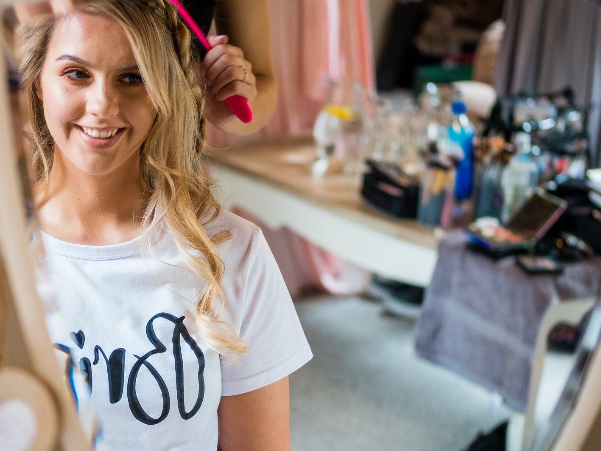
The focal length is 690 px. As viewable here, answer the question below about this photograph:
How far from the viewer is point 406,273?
1660 millimetres

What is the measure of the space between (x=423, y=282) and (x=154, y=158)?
1.26 m

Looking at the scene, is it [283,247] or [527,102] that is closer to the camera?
[283,247]

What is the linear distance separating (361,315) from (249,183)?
42 centimetres

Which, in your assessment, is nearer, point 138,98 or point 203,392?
point 138,98

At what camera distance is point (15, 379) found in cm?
37

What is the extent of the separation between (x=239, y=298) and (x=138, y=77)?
0.54 ft

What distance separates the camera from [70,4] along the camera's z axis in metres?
0.36

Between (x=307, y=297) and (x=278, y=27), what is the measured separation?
279 millimetres

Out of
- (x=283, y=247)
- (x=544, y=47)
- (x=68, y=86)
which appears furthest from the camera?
(x=544, y=47)

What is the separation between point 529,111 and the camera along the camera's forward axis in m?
1.89

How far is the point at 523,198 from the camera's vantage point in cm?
164

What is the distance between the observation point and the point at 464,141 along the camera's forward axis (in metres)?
1.75

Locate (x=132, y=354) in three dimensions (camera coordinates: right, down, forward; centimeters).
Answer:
(-12, 9, 49)

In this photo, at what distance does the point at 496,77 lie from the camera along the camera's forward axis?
120 inches

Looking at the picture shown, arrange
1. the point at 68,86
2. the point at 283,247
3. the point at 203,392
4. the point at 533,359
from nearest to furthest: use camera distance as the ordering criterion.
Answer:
the point at 68,86 → the point at 203,392 → the point at 283,247 → the point at 533,359

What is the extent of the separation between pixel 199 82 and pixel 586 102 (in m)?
2.46

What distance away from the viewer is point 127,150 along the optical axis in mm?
469

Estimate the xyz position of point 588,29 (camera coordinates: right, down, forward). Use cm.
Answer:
(103, -70, 248)

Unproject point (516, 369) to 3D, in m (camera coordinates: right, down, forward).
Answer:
(0.48, 0.32, 1.51)

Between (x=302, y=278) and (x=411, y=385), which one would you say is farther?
(x=411, y=385)

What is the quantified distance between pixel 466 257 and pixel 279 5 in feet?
3.00

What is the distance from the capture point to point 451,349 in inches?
64.1
